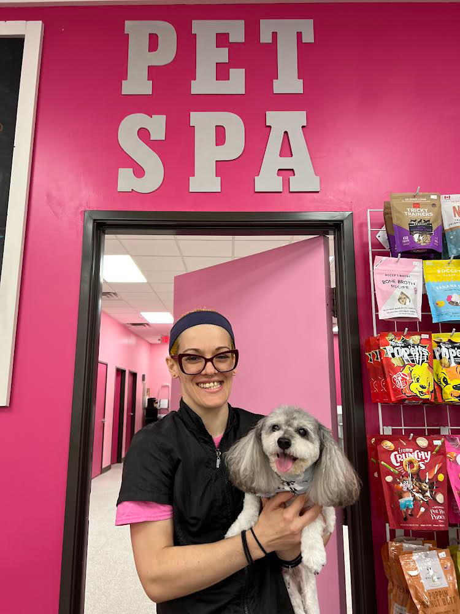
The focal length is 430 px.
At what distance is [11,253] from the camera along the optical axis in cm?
187

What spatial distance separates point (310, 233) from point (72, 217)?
1093 mm

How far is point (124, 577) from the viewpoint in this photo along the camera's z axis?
3463 mm

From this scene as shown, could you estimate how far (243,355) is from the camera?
2.41 meters

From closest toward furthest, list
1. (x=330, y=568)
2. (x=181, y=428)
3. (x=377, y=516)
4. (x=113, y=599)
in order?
(x=181, y=428) < (x=377, y=516) < (x=330, y=568) < (x=113, y=599)

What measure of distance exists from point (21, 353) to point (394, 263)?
5.20 feet

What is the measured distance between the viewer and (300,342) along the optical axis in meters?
2.21

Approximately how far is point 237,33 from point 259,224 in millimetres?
968

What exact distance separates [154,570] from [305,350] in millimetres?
1329

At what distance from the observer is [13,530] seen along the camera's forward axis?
1.70 meters

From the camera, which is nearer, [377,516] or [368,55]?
[377,516]

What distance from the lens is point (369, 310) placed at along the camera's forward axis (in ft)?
6.10

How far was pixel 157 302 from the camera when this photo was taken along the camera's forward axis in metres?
7.44

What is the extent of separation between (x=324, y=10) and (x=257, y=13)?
1.08 feet

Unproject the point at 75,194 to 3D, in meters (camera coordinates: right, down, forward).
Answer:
(-0.70, -0.51, 1.96)

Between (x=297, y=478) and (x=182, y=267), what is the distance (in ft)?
15.2

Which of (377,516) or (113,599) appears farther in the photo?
(113,599)

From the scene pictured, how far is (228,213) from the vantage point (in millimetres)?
1917

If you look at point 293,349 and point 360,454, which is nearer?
point 360,454

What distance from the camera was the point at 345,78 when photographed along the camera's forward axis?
6.73 feet

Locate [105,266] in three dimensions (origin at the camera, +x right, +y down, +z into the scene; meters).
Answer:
(-1.58, -0.51, 5.47)

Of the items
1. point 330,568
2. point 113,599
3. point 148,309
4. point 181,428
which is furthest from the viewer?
point 148,309

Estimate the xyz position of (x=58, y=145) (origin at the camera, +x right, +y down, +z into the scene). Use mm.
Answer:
(-796, -748, 2004)
